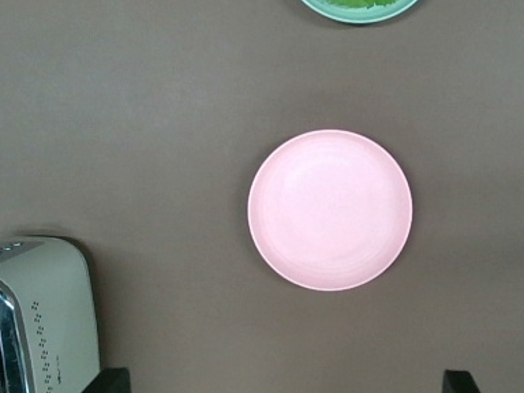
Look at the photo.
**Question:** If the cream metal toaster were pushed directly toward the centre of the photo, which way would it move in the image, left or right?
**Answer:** right

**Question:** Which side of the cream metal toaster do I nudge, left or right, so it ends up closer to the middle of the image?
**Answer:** left

